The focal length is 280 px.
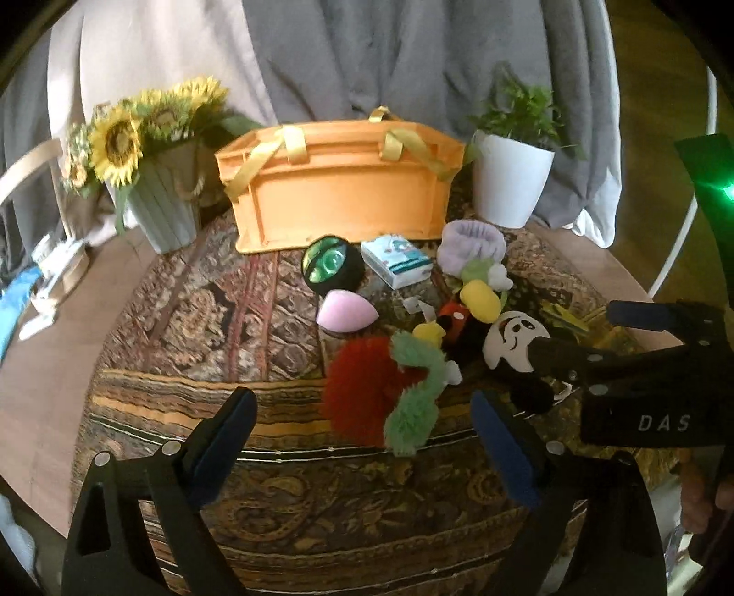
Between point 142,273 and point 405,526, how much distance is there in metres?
0.454

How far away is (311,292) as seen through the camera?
0.972 ft

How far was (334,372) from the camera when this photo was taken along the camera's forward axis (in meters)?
0.175

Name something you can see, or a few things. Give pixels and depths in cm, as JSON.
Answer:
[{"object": "white plant pot", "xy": [512, 179], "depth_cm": 35.9}, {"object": "patterned cloth", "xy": [192, 321], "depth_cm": 26.5}, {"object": "pink egg-shaped sponge", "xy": [347, 312], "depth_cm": 24.0}, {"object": "lilac wristband", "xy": [472, 245], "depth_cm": 28.3}, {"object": "orange basket", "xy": [339, 193], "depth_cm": 31.3}, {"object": "sunflower pot", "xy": [160, 206], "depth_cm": 30.8}]

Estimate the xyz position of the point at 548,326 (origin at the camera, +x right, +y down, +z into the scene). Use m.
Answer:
(0.191, 0.015, 0.247)

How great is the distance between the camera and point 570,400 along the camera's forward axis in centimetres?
19.8

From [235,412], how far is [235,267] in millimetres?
283

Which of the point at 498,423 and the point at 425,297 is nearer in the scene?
the point at 498,423

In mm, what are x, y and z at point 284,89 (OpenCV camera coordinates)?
(-153, -424, 400)

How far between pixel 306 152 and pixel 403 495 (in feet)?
1.041

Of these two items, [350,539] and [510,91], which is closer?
[350,539]

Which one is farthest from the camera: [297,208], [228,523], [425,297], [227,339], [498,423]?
[297,208]

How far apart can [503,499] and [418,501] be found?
6.2 centimetres

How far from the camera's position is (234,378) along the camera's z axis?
21.9 centimetres

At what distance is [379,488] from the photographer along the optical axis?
16.1 cm

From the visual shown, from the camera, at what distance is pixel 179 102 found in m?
0.213

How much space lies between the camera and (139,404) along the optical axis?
189mm

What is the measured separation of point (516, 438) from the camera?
2.87 inches
